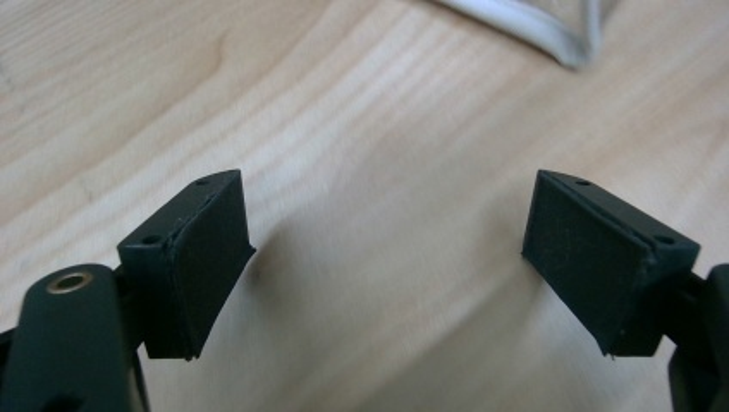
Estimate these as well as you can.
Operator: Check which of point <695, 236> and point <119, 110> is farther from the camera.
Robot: That would be point <119, 110>.
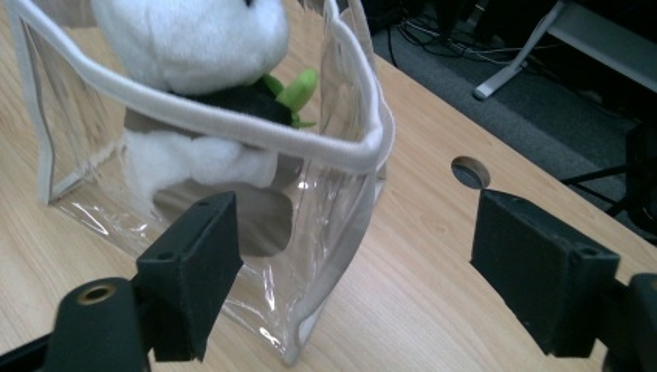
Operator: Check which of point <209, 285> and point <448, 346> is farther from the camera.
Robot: That would be point <448, 346>.
